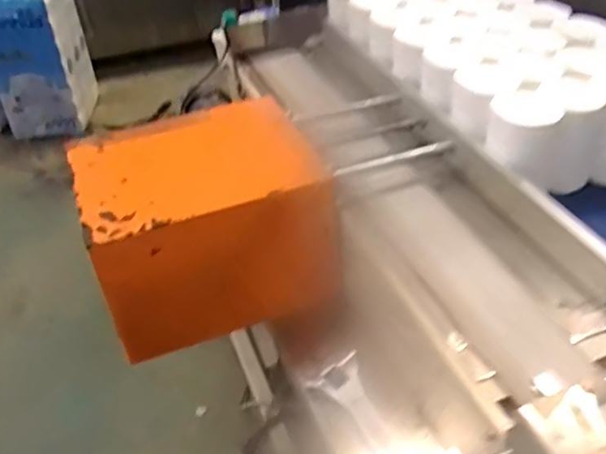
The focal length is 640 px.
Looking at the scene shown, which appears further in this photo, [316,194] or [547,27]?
[547,27]

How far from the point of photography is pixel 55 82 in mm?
2649

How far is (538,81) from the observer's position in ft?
2.839

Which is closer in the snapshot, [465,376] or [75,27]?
[465,376]

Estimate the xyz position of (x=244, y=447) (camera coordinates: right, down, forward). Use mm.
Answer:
(-139, 526, 1527)

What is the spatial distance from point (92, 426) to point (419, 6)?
4.460 ft

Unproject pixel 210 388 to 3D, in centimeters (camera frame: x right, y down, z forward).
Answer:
(-23.9, 41.9, 166.4)

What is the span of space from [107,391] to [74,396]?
0.316 feet

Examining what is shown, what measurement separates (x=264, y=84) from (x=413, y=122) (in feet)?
1.293

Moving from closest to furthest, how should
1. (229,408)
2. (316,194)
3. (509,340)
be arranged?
(509,340)
(316,194)
(229,408)

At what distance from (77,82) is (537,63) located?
223.1cm

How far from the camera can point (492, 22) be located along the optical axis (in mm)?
1032

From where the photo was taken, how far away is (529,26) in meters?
1.008

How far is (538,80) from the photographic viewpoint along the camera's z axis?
867mm

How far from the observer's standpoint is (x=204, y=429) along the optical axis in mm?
1605

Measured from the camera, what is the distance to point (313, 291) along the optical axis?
3.000ft

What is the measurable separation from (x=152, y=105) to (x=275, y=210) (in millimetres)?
2170

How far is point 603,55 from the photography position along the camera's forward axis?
2.999ft

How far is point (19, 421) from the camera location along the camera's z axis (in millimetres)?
1769

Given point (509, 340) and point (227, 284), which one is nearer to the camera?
point (509, 340)

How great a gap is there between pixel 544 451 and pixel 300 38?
0.961m

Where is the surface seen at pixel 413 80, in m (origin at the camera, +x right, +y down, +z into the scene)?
(0.174, -0.231, 1.004)

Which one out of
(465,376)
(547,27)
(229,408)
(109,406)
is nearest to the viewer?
(465,376)
